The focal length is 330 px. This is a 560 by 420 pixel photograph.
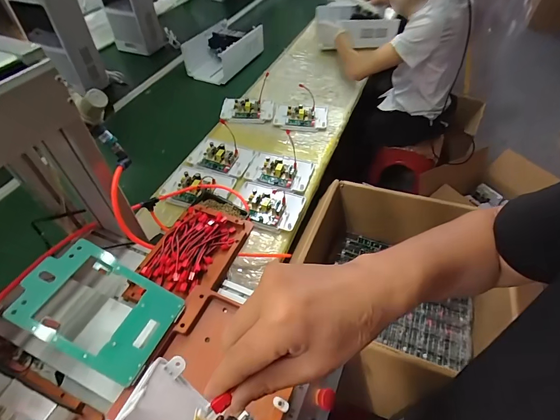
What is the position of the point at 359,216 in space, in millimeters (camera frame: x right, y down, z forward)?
(229, 19, 938)

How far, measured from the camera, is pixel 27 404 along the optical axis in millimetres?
399

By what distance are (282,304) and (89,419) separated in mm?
427

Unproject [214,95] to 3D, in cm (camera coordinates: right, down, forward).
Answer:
(-28.5, -49.8, 142.1)

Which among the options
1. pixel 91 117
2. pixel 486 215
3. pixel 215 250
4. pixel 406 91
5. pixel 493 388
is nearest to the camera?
pixel 493 388

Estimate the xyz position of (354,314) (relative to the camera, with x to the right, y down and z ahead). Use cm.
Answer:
(5.0, 7.0, 21.7)

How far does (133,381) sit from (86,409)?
0.11 m

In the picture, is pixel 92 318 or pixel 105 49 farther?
pixel 105 49

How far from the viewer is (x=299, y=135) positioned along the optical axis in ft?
3.58

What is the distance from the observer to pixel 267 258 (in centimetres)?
77.5

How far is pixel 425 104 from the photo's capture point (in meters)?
1.30

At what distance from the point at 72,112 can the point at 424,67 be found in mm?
1111

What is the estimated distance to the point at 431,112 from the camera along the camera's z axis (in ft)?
4.36

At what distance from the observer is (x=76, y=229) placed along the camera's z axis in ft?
2.19

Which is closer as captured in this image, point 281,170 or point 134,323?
point 134,323

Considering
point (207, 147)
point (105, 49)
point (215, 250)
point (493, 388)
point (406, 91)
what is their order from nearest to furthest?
point (493, 388) → point (215, 250) → point (207, 147) → point (406, 91) → point (105, 49)

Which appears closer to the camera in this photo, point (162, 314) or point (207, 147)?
point (162, 314)

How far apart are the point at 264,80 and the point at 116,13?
778 mm

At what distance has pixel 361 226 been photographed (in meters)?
0.96

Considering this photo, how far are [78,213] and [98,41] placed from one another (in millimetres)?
1356

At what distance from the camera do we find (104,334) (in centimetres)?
50.4

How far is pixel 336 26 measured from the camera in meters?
1.35

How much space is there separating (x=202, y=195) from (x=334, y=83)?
759mm
